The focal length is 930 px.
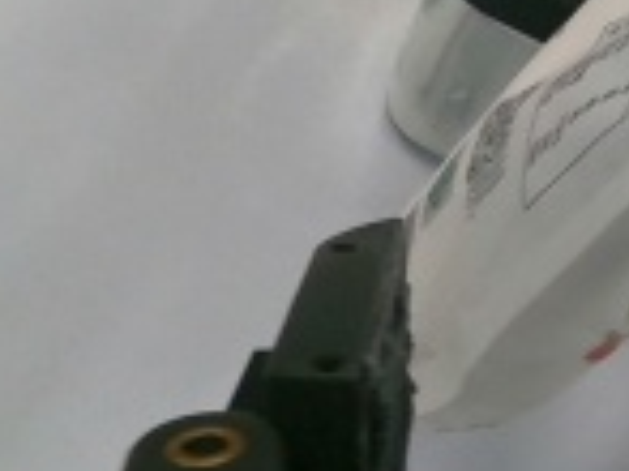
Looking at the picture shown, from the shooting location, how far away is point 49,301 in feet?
0.80

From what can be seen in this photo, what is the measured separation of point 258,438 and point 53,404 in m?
0.17

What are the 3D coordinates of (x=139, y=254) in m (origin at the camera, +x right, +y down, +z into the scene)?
(-0.045, 0.005, 0.254)

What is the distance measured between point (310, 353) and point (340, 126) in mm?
207

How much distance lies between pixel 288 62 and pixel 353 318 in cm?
21.4

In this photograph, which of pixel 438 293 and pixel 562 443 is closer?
pixel 438 293

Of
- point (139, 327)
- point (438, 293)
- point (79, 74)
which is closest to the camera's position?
point (438, 293)

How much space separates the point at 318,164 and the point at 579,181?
0.17m

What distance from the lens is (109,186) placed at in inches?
10.32

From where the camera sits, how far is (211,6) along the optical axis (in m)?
0.30

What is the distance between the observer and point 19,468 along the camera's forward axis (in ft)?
0.73

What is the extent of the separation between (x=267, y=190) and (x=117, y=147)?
1.66 inches

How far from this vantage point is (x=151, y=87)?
0.916 ft

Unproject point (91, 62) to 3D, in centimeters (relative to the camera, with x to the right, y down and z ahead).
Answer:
(-6.2, -4.9, 28.0)

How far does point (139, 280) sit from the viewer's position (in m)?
0.25

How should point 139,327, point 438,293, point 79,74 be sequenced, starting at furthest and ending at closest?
1. point 79,74
2. point 139,327
3. point 438,293

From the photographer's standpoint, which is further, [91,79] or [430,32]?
[91,79]

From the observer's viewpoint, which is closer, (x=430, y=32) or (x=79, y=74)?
(x=430, y=32)

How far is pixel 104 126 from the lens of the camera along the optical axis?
0.27 m

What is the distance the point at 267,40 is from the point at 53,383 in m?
0.12

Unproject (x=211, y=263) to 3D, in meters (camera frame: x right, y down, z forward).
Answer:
(-0.026, 0.008, 0.256)

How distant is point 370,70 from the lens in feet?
0.97

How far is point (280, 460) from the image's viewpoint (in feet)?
0.24
